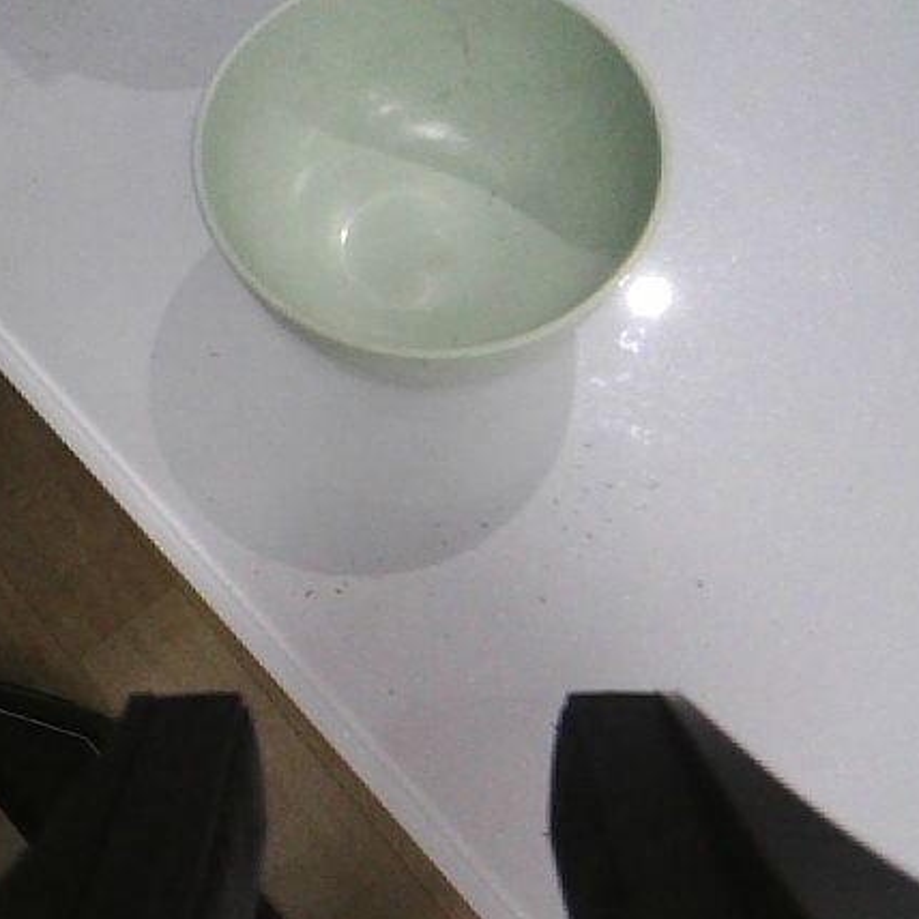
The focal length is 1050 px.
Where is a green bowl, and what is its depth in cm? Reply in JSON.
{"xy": [428, 170], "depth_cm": 36.0}
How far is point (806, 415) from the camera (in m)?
0.336
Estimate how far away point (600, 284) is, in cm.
28.5
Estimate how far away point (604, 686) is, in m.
0.307
